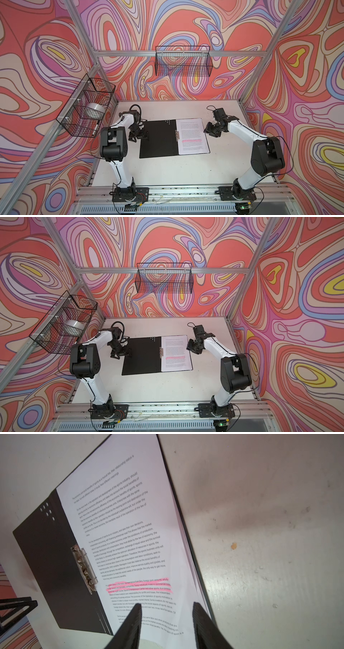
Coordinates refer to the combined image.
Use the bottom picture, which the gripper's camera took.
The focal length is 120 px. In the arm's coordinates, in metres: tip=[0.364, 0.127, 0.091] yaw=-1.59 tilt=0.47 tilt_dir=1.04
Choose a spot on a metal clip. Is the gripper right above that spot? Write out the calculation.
Metal clip: at (84, 568)
Where the gripper would land: (188, 567)
Gap right in the image ≈ -0.215 m
Gap up in the image ≈ -0.041 m
Image right, in the arm's axes = (cos(yaw), sin(yaw)) = (cos(-1.59), sin(-1.59)) = (-0.019, -1.000)
Image up, in the arm's axes = (-sin(yaw), cos(yaw)) = (1.000, -0.019)
Move = gap right × image right + gap up × image up = -0.215 × (-0.019, -1.000) + (-0.041) × (1.000, -0.019) = (-0.037, 0.216) m
Target = tip + move = (0.364, 0.127) + (-0.037, 0.216) = (0.327, 0.343) m
Distance to move = √((-0.037)² + 0.216²) = 0.219 m
Lined up (within 0.02 m)? 0.219 ≥ 0.02, so no
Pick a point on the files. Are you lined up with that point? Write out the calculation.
Files: at (130, 517)
Where the gripper would land: (188, 567)
Gap right in the image ≈ -0.089 m
Gap up in the image ≈ 0.058 m
Image right, in the arm's axes = (cos(yaw), sin(yaw)) = (cos(-1.59), sin(-1.59)) = (-0.019, -1.000)
Image up, in the arm's axes = (-sin(yaw), cos(yaw)) = (1.000, -0.019)
Move = gap right × image right + gap up × image up = -0.089 × (-0.019, -1.000) + 0.058 × (1.000, -0.019) = (0.060, 0.088) m
Target = tip + move = (0.364, 0.127) + (0.060, 0.088) = (0.424, 0.215) m
Distance to move = √(0.060² + 0.088²) = 0.107 m
Lined up (within 0.02 m)? 0.107 ≥ 0.02, so no
